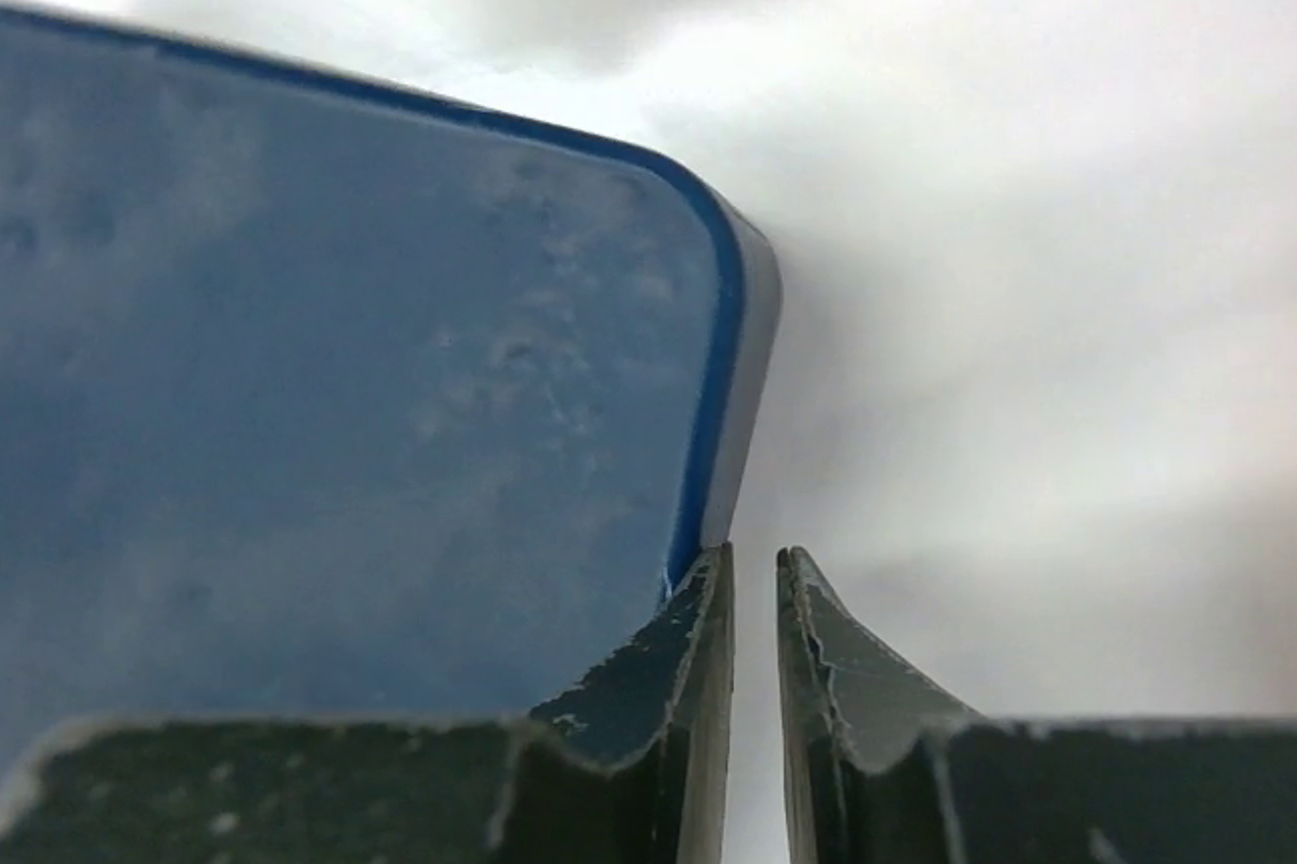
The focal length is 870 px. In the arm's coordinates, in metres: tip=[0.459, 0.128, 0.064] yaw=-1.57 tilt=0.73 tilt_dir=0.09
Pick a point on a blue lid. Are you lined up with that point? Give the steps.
Blue lid: at (343, 323)
Spot straight below the gripper: (773, 499)
Offset right in the image ≈ -0.067 m
Offset up in the image ≈ 0.041 m
Image right, in the arm's axes = (cos(yaw), sin(yaw)) = (cos(-1.57), sin(-1.57)) = (0.001, -1.000)
Image up, in the arm's axes = (-sin(yaw), cos(yaw)) = (1.000, 0.001)
Move = offset right · image right + offset up · image up = -0.067 · (0.001, -1.000) + 0.041 · (1.000, 0.001) = (0.041, 0.067) m
Goal = tip + move = (0.459, 0.128) + (0.041, 0.067) = (0.500, 0.195) m
Distance to move = √(0.041² + 0.067²) = 0.079 m
Lined up (within 0.02 m)? 0.079 ≥ 0.02, so no
